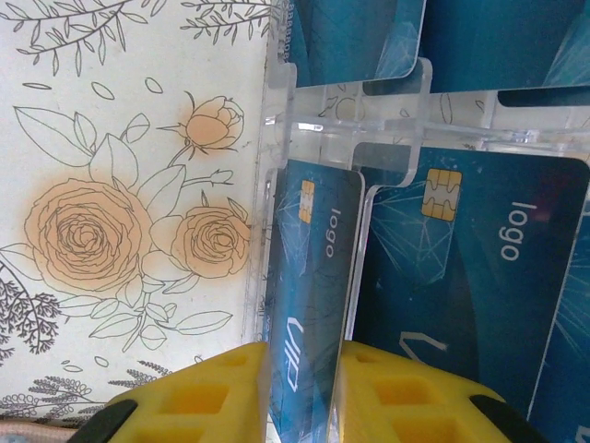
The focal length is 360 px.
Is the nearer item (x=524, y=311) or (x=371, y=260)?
(x=524, y=311)

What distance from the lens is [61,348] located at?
0.127 metres

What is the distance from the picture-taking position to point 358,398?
0.064 meters

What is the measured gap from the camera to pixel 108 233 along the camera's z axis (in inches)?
4.75

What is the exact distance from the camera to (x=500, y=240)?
0.071m

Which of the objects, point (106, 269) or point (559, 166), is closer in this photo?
point (559, 166)

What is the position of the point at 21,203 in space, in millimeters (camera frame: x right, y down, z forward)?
(-89, -6, 115)

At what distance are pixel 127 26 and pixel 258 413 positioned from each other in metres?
0.114

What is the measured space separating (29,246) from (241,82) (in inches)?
3.49

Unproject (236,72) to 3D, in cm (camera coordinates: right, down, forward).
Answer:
(-2.0, -4.8, 11.5)

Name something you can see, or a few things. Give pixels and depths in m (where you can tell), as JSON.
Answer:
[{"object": "credit cards", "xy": [470, 268], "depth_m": 0.076}, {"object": "clear rack", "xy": [369, 121]}]

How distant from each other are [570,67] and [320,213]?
0.170 feet

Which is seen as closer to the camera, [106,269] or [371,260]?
[371,260]

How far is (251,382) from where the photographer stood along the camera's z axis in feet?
0.228

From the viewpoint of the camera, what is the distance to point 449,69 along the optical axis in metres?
0.078

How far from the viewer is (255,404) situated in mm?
67

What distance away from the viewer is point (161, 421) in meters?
0.058

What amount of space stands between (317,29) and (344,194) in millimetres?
53
